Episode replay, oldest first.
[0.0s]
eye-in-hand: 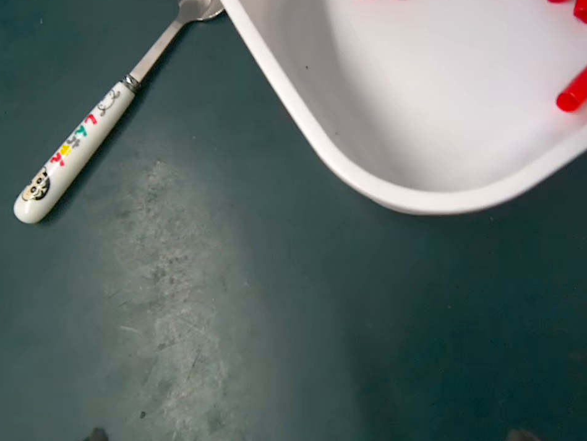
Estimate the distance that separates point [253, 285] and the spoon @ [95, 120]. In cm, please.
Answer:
~11.7 cm
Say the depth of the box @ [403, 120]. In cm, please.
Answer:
~20.5 cm
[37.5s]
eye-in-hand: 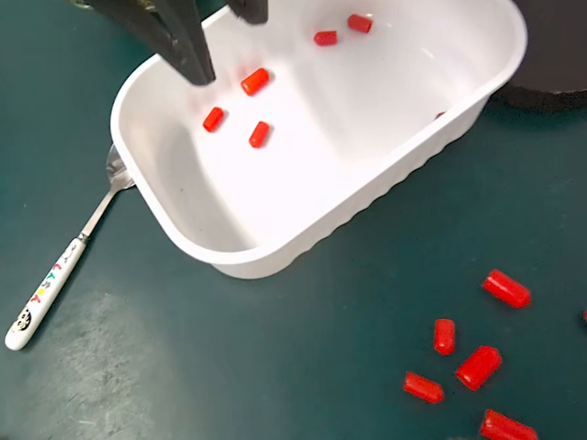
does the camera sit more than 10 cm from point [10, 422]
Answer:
yep
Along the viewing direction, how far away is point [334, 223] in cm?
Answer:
~29.0 cm
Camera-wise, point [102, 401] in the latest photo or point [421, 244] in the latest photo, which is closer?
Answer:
point [102, 401] in the latest photo
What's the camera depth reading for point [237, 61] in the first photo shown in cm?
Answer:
~22.6 cm
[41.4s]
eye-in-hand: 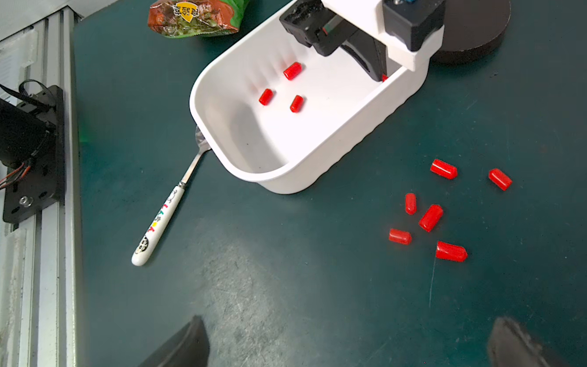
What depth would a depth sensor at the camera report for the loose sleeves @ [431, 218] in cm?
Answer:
~25.4 cm
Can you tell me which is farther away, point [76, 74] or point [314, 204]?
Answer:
point [76, 74]
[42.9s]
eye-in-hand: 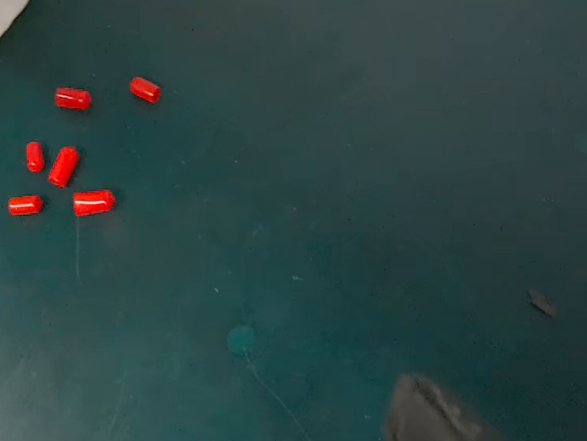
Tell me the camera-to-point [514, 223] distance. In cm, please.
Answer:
~34.8 cm
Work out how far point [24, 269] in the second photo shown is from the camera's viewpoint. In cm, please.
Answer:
~31.0 cm
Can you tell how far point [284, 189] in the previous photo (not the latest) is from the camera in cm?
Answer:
~29.9 cm
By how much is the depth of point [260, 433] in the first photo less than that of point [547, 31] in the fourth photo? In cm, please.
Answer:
20.8 cm
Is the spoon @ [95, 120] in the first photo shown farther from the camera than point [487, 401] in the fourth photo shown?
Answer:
nope
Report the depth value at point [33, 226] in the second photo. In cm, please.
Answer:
~32.5 cm
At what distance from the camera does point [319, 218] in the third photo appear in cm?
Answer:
~29.9 cm
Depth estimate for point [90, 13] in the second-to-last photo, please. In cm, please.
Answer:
~64.2 cm
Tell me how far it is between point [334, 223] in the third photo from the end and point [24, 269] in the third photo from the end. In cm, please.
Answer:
~23.4 cm
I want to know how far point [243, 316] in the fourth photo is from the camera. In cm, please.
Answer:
~31.0 cm
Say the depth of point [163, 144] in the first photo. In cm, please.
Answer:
~22.2 cm
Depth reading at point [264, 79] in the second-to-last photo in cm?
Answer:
~37.7 cm
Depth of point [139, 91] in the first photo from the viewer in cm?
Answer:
~23.0 cm
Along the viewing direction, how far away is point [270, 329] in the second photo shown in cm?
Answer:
~28.7 cm
